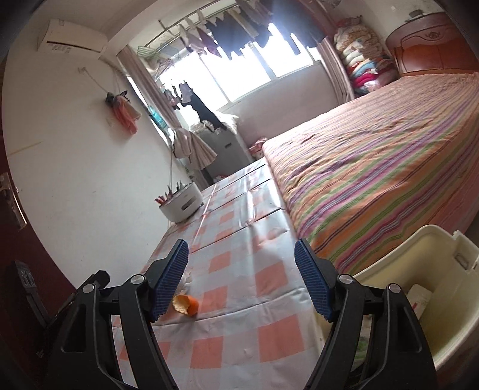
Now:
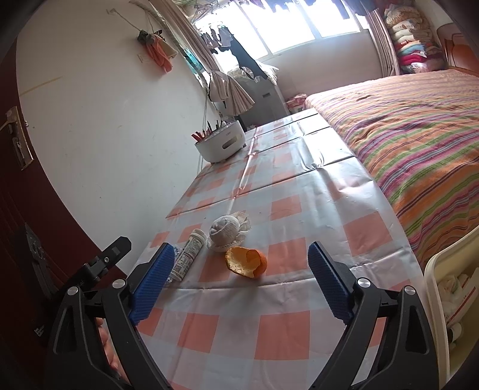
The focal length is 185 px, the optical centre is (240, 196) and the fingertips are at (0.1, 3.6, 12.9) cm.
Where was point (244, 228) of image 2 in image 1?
[188, 281]
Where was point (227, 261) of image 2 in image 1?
[173, 305]
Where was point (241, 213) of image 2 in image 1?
[188, 269]
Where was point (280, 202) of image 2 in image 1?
[217, 258]
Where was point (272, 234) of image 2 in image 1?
[207, 284]
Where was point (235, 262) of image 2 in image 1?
[180, 305]
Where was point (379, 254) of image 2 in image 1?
[276, 294]
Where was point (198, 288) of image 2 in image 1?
[159, 325]
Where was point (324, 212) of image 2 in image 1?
[244, 264]
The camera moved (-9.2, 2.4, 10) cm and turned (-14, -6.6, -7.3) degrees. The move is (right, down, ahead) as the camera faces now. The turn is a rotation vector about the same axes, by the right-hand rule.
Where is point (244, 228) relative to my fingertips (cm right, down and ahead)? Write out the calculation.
Match in image 1: (188, 281)
Lens distortion: too large to triangulate
Estimated depth ~ 30.0 cm
Right of the camera = (x - centre x) * depth / focal length = (244 - 240) * 30.0 / 185 = 0.6 cm
Down from the camera = (y - centre y) * depth / focal length = (228 - 196) * 30.0 / 185 = 5.2 cm
Offset = (right, down, depth) - fingertips = (0.6, 5.2, 30.0) - (0.1, 3.6, 12.9) = (0.5, 1.6, 17.1) cm
Would the fingertips close on that exact spot? no
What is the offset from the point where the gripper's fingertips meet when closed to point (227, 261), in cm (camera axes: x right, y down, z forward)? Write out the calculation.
Match in image 1: (173, 305)
Lens distortion: too large to triangulate
Estimated depth ~ 23.5 cm
Right of the camera ~ -1.7 cm
Down from the camera ~ 8.7 cm
Offset = (right, down, depth) - fingertips = (-1.7, 8.7, 23.5) - (0.1, 3.6, 12.9) = (-1.8, 5.1, 10.6) cm
Would the fingertips close on that exact spot? no
